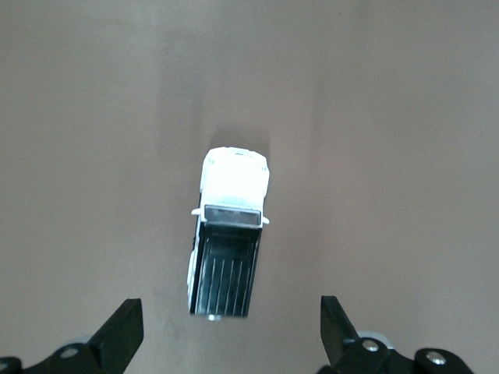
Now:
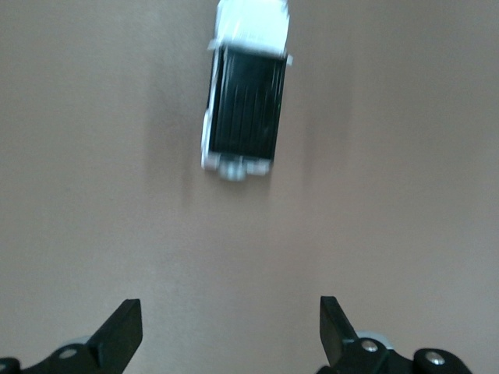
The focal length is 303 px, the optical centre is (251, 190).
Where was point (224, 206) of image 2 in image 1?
out of view
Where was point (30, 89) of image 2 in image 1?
[59, 326]
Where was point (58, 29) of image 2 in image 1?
[80, 280]
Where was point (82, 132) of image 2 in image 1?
hidden
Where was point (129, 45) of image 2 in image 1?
[139, 286]
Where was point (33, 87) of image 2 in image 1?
[60, 325]
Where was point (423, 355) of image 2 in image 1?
on the gripper
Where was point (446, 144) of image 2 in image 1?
[414, 333]
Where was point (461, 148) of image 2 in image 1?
[428, 335]
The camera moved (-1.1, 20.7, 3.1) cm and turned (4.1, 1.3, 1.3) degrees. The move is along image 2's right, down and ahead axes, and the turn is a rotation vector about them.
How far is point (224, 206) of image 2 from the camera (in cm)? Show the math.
In image 1: out of view, so can't triangulate
Depth by eye ≈ 24.2 cm
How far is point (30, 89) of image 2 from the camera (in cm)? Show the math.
In image 1: (59, 326)
Lens distortion: small
With the camera's turn undone = (59, 326) rotated by (-4.1, -1.3, -1.3) degrees = (45, 360)
Parallax in y = 360 - 89 = 271 px
Pixels from centre = 360 - 190 = 170 px
Depth = (focal length × move down - pixels from centre × move ahead) / parallax = (303 × 20.7 - 170 × 3.1) / 271 = (6272.1 - 527) / 271 = 5745.1 / 271 = 21.2 cm
